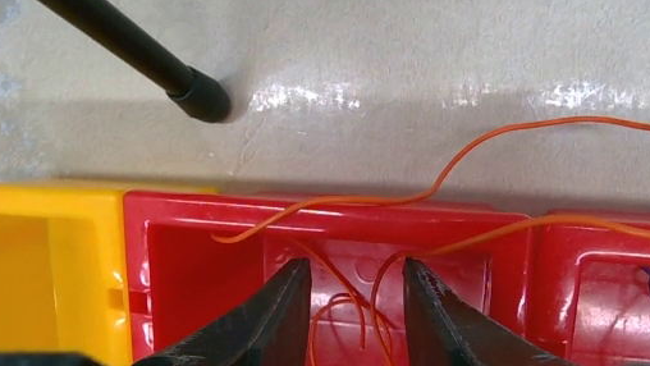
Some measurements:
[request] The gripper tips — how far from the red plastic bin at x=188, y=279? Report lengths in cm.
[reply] 6
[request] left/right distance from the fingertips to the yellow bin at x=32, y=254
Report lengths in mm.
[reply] 162 left
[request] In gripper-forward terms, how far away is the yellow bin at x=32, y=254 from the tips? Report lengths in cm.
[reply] 6
